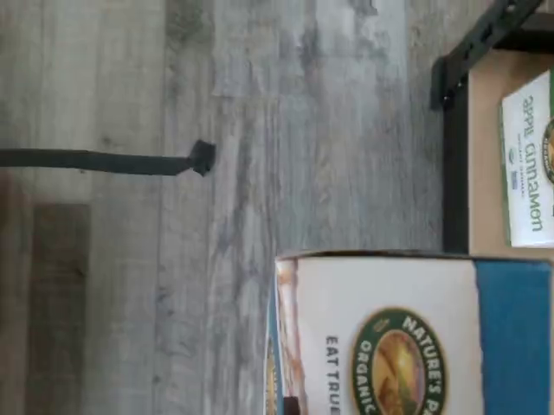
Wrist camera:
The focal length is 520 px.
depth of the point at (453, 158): 49.3 cm
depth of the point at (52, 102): 52.5 cm
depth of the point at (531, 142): 39.8 cm
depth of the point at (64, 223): 51.2 cm
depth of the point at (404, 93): 53.8 cm
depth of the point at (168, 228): 51.4 cm
